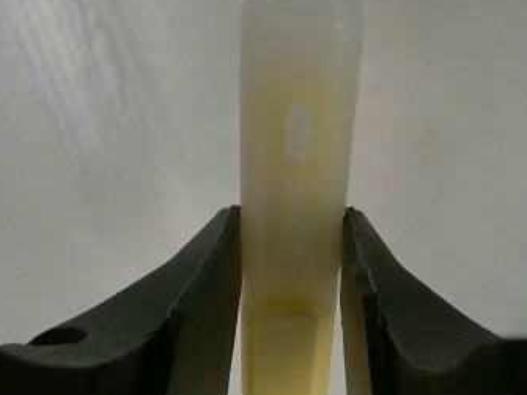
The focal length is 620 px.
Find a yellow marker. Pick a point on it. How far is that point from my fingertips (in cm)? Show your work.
Where the fingertips would meet: at (292, 219), depth ≈ 14.9 cm
Yellow marker: at (302, 24), depth ≈ 12.4 cm
Forward = object depth - fingertip depth = 12.4 - 14.9 = -2.5 cm
Right of the fingertips ≈ 0.3 cm
Down from the fingertips ≈ -4.2 cm
Total distance = √(forward² + right² + down²) = √((-2.5)² + 0.3² + (-4.2)²) = 4.9 cm
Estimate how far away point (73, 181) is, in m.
0.240
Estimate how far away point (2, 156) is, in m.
0.233
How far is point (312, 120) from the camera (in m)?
0.131
